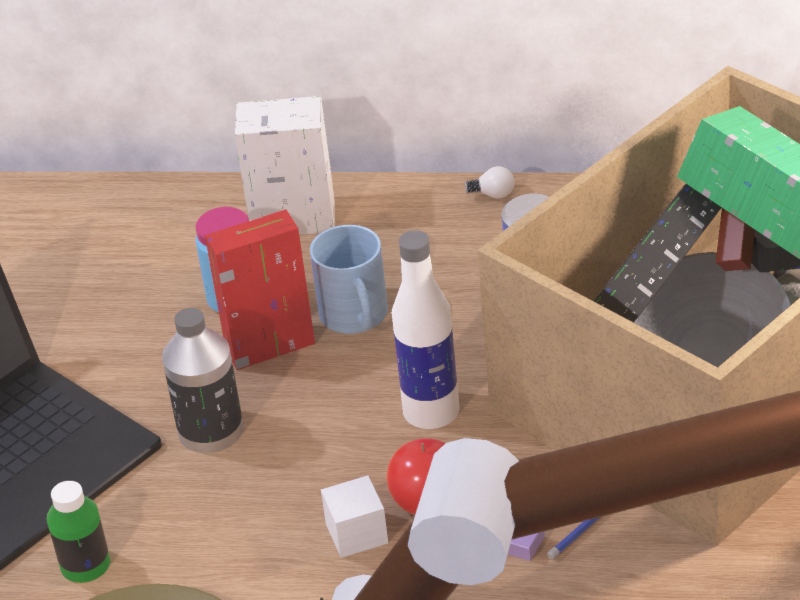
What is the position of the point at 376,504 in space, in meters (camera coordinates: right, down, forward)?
(-0.023, 0.200, 2.128)

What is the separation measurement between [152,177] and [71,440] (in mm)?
470

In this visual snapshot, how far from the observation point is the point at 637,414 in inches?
82.50

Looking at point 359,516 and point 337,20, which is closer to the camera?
point 359,516

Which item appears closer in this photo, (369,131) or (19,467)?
(19,467)

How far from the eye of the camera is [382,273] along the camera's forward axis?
238.3 centimetres

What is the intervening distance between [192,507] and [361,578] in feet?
1.087

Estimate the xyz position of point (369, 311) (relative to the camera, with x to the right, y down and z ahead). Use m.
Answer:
(-0.033, 0.012, 2.337)

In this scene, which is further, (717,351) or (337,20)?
(337,20)

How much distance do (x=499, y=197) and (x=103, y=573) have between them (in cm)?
69.0

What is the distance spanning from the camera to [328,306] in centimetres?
238.5

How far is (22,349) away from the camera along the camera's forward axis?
2372 mm

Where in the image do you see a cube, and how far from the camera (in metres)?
[354,516], 2.118 metres

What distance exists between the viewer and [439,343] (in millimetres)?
2203

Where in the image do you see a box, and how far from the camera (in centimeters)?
(658, 254), 218.7 centimeters

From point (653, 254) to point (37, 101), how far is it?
87.2 cm

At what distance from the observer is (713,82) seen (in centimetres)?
232.5

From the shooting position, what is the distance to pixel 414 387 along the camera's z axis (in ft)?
7.348

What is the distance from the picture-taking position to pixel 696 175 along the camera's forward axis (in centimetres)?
220.3
